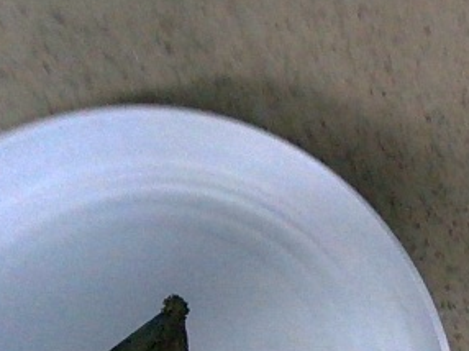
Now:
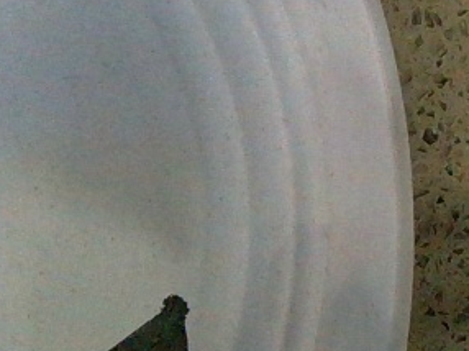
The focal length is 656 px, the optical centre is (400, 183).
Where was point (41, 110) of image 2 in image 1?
out of view
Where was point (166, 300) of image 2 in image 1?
on the gripper
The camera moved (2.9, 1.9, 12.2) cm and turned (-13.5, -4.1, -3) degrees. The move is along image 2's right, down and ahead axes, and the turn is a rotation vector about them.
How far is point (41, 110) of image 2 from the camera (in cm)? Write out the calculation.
In image 1: out of view, so can't triangulate
Estimated depth ≈ 11.4 cm
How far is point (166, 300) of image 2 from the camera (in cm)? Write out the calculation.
In image 1: it moves with the camera, so can't triangulate
Estimated depth ≈ 11.0 cm
